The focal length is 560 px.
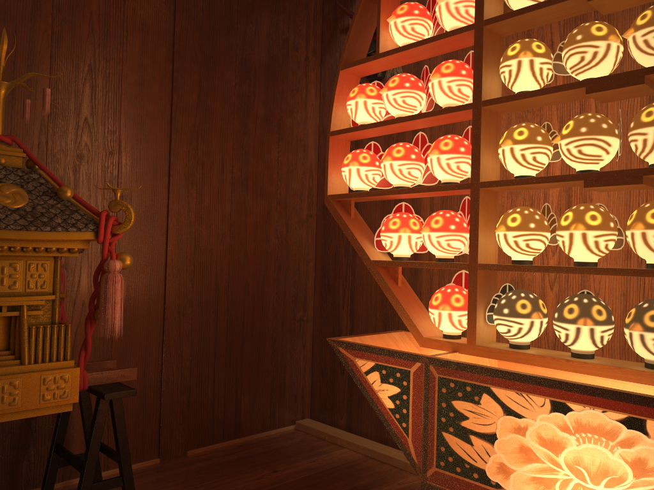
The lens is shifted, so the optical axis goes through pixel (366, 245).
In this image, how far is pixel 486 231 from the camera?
1.54 m

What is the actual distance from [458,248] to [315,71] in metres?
1.69

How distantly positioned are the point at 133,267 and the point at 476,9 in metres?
1.61

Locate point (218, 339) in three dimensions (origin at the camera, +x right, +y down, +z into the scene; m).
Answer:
(-0.67, 0.43, 2.54)

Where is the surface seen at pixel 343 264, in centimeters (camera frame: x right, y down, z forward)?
(-12, 10, 279)

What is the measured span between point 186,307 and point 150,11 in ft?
4.04

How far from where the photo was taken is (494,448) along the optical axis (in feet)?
4.33

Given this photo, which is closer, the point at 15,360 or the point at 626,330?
the point at 626,330

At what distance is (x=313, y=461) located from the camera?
7.85ft

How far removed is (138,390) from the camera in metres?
2.28

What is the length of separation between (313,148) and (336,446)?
4.84 feet

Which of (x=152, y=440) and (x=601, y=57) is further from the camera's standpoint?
(x=152, y=440)

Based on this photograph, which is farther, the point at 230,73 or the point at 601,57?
the point at 230,73

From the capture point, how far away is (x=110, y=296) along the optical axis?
1626 millimetres

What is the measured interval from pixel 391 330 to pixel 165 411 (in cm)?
102

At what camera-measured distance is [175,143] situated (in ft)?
7.80

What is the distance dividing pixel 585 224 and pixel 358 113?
862 mm

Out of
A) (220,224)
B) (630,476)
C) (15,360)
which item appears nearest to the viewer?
(630,476)

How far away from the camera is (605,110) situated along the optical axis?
1.92m

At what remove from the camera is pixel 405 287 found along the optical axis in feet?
5.86

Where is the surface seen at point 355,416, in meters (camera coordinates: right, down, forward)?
(-0.05, 0.82, 2.70)

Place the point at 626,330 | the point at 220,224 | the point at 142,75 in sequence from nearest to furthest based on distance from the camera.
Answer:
1. the point at 626,330
2. the point at 142,75
3. the point at 220,224

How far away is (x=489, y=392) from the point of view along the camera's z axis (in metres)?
1.33
